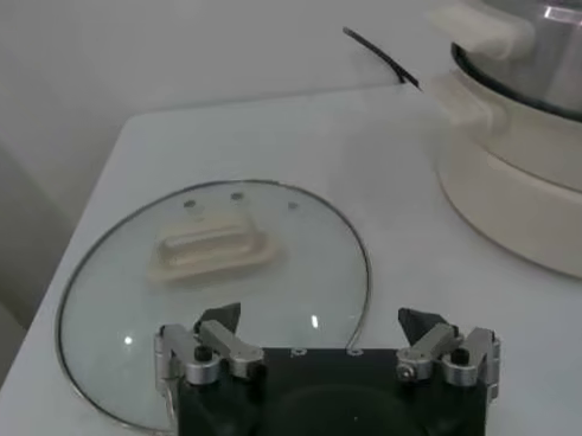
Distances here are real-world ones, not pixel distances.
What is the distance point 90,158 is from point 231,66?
0.926ft

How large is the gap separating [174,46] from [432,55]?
39.8cm

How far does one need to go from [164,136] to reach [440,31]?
403 millimetres

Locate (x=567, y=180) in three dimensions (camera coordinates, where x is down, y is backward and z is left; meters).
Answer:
(-0.028, -0.292, -0.210)

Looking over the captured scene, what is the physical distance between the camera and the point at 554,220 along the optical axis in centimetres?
31.3

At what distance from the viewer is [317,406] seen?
0.417ft

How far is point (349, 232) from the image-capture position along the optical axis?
38.6cm

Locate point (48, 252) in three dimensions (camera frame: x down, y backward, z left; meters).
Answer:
(0.068, -0.762, 0.472)

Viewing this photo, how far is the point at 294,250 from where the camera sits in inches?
14.64

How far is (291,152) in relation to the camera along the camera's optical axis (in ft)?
1.69

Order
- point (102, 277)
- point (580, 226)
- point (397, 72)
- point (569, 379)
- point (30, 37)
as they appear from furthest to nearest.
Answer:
point (397, 72), point (30, 37), point (102, 277), point (580, 226), point (569, 379)

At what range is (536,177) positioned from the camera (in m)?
0.31

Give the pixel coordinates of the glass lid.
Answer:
(144, 284)

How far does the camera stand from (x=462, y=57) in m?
0.34

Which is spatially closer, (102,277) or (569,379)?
(569,379)

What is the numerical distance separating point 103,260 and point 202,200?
4.58 inches

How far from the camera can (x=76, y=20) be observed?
53.0 cm

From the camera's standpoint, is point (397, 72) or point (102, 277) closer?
point (102, 277)
